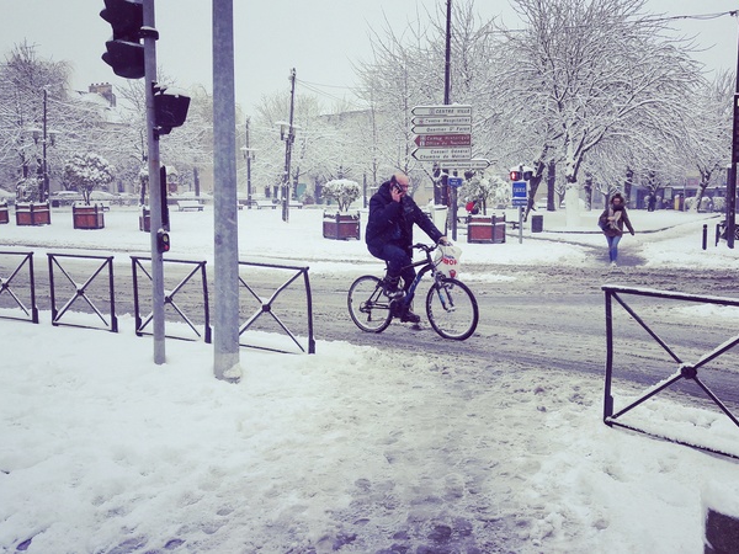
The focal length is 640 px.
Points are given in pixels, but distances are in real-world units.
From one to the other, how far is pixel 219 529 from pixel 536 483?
6.37ft

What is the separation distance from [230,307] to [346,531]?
305cm

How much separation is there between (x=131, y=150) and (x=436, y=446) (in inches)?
1709

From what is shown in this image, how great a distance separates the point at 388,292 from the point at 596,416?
368 cm

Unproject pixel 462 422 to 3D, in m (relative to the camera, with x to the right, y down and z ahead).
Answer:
(0.75, 1.17, 5.10)

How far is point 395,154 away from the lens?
136ft

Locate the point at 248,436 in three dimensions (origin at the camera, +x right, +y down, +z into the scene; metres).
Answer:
(-0.92, 1.21, 4.86)

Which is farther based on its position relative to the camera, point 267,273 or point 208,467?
point 267,273

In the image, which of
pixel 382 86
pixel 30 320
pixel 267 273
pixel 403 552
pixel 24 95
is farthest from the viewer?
pixel 24 95

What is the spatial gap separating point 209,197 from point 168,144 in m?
14.4

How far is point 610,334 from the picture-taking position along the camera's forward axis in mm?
4994

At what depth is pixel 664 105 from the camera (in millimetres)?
26340

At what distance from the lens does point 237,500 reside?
387 cm

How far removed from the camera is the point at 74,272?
1473cm

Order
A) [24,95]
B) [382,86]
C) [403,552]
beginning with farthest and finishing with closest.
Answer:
[24,95] > [382,86] > [403,552]

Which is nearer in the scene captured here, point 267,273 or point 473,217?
point 267,273

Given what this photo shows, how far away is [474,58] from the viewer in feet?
109

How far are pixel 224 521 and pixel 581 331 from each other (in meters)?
6.08

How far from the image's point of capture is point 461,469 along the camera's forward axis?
168 inches

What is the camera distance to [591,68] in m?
27.2

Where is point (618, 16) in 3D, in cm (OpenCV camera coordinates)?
(1093, -1142, 2771)

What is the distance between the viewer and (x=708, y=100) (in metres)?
45.0

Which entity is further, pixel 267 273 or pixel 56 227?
pixel 56 227
